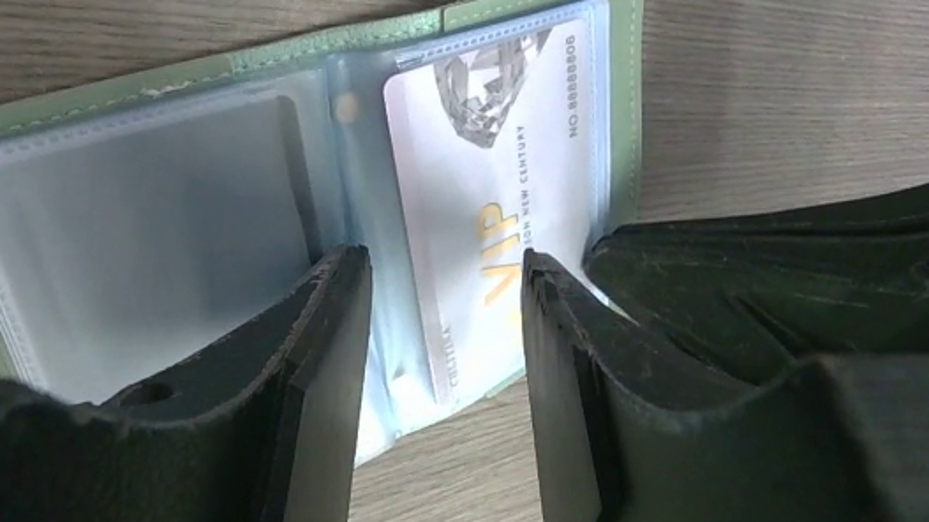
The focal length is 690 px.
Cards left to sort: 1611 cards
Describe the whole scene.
An open card holder with a green border and clear plastic pockets lies on a wood-grain surface. The right pocket holds a whitish card with a diamond picture and gold lettering, while the left pocket looks empty. Dark gripper parts reach in from the bottom and right of the view.

At what distance from the camera does the empty sleeve at (122, 216) appear?
124 mm

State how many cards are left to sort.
There are 1611 cards left to sort.

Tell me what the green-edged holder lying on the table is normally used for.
It is normally used for keeping and carrying cards in its clear pockets.

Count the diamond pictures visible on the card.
There is one diamond picture on the card.

